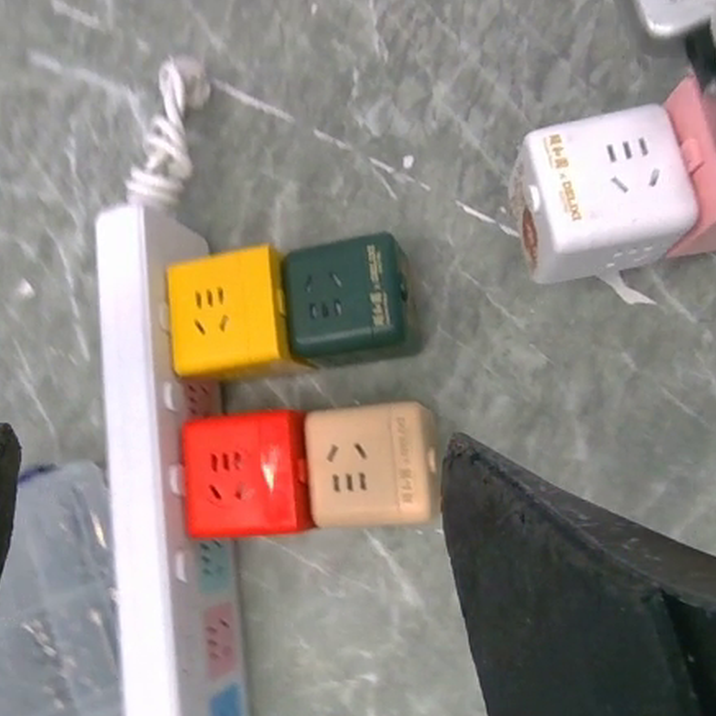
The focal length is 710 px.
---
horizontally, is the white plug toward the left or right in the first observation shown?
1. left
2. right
2
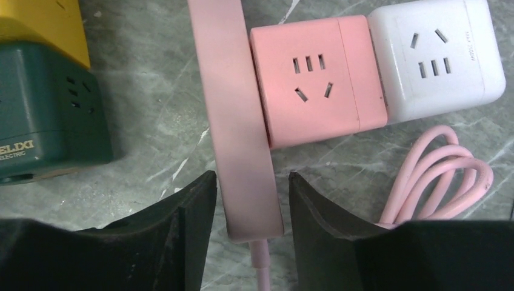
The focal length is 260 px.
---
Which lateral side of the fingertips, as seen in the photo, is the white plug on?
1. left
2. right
2
